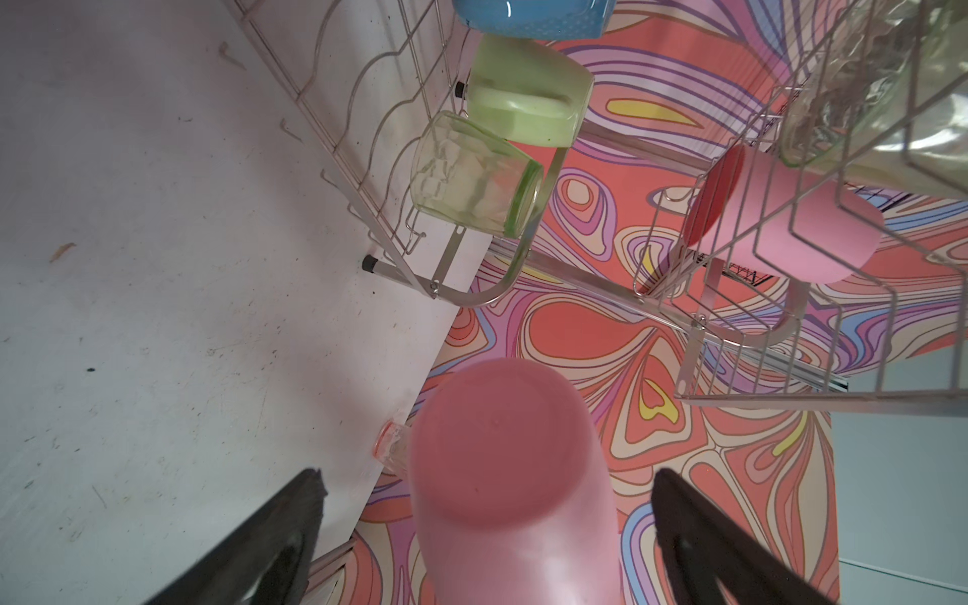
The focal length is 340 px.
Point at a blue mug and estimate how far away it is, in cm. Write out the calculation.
Location: (539, 19)
Endpoints: (462, 20), (608, 20)
Span in the image = 608 - 462 = 146 px
Physical span ~ 9.6 cm
Distance = focal length * physical span / span in the image = 340 * 9.6 / 146 = 22.4 cm
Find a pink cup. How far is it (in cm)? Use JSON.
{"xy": [825, 223], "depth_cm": 22.5}
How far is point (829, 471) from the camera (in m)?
0.765
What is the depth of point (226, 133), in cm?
17.9
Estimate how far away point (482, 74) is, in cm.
28.9
